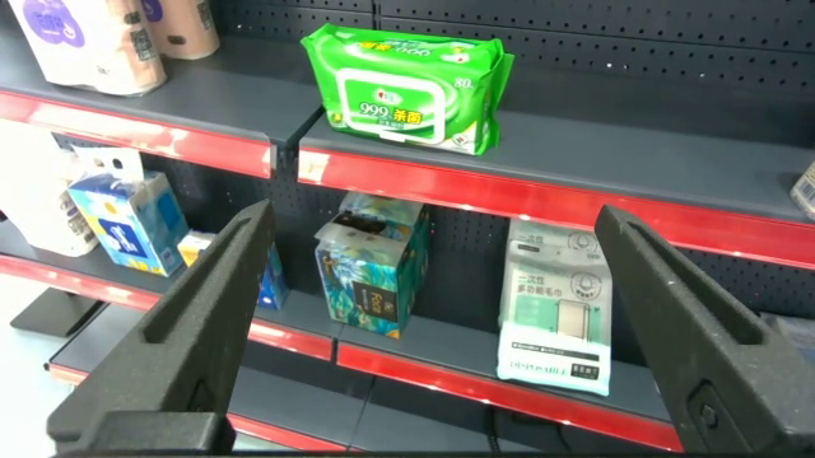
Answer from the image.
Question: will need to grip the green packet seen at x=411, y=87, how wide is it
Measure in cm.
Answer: 10.4 centimeters

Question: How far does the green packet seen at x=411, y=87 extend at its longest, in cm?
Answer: 18.4 centimeters

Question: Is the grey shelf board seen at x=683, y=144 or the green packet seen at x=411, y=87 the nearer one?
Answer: The green packet

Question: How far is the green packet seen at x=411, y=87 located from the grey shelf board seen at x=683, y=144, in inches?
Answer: 12.2 inches

